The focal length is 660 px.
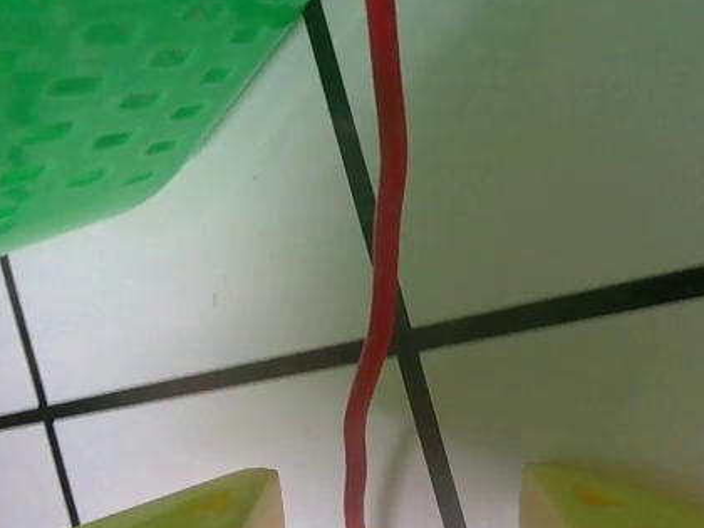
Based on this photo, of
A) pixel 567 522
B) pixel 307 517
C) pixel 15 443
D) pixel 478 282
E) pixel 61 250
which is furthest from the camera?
pixel 15 443

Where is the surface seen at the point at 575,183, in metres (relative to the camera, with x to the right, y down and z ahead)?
(0.030, -0.011, 0.087)

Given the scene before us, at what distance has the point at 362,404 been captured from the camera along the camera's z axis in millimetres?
110

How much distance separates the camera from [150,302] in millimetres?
134

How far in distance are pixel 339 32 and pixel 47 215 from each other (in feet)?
0.17

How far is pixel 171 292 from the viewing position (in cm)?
13.0

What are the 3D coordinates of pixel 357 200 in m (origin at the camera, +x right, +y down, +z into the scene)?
(0.001, -0.010, 0.105)

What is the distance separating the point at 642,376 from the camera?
8.5 centimetres

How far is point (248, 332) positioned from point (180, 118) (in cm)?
4.0

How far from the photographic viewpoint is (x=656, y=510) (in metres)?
0.07

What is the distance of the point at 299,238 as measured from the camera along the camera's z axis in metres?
0.11

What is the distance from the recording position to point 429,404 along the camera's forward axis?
0.338 ft

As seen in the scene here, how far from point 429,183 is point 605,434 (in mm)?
43

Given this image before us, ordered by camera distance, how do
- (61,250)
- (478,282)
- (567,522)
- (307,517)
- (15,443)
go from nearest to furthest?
(567,522) → (478,282) → (307,517) → (61,250) → (15,443)

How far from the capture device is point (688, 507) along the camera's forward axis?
7.4cm

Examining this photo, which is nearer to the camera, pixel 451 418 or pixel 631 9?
pixel 631 9

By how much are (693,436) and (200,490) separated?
0.06 meters

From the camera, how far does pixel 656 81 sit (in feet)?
0.26

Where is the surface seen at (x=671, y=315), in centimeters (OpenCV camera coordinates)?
(4.1, 0.7, 8.2)

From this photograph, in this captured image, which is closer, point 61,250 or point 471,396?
point 471,396

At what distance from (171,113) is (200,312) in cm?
4.1

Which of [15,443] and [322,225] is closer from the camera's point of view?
[322,225]

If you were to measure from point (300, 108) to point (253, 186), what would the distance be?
0.65 inches
